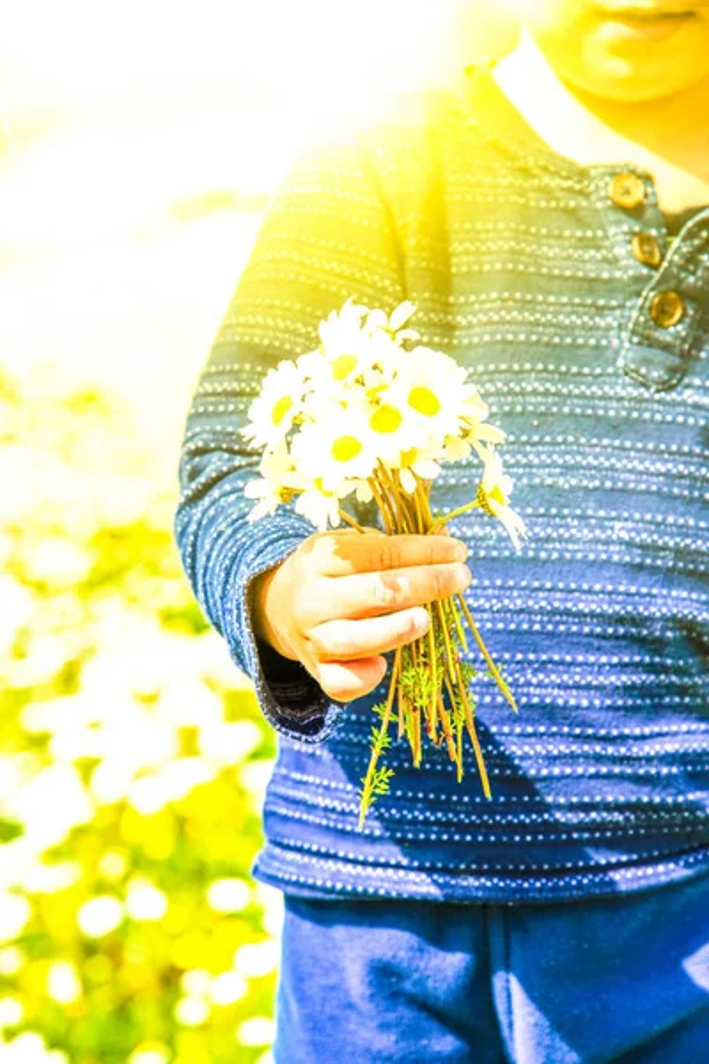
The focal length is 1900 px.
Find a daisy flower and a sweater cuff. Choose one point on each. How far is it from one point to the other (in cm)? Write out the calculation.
Daisy flower: at (498, 493), depth ≈ 74.4 cm
Sweater cuff: at (272, 667), depth ≈ 82.6 cm
Gap across the image ≈ 11.8 cm
Depth gap = 82.6 - 74.4 = 8.2 cm
Total distance = √(gap across the image² + depth gap²) = √(11.8² + 8.2²) = 14.4 cm
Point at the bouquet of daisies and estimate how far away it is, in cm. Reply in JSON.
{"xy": [390, 463], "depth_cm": 69.6}
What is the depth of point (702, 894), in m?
0.921
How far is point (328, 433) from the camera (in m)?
0.697
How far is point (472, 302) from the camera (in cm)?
96.2
